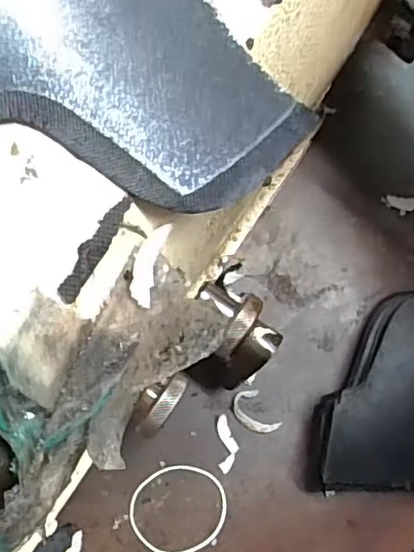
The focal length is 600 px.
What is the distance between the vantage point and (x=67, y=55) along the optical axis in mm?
208

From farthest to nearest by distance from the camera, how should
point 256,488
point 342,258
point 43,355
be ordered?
point 342,258
point 256,488
point 43,355

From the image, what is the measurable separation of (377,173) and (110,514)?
257 millimetres

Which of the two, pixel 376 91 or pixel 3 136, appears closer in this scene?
pixel 3 136

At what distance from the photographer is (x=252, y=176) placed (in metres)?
0.210

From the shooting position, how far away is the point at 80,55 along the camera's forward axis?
0.685 ft

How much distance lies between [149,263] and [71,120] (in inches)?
2.01

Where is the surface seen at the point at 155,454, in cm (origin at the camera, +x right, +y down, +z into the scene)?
(-2.9, 10.1, 32.5)

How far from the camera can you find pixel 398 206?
14.85 inches

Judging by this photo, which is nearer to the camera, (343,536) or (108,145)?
(108,145)

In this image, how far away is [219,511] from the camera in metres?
0.323

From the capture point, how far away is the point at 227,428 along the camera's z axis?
1.093ft

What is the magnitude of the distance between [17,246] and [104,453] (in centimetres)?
8.3

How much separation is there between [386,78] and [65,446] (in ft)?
0.966

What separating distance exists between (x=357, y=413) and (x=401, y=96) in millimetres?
193

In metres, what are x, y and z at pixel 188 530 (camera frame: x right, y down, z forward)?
(-0.011, 0.145, 0.319)

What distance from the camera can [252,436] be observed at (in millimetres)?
334

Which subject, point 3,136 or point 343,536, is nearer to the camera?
point 3,136

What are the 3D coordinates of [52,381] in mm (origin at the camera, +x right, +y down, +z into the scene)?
(-52, 36, 197)

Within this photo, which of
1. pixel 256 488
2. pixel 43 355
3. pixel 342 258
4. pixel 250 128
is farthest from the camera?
pixel 342 258

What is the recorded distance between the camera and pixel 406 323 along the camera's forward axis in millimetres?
343

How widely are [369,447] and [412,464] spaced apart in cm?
2.8

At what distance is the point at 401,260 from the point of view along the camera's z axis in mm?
372
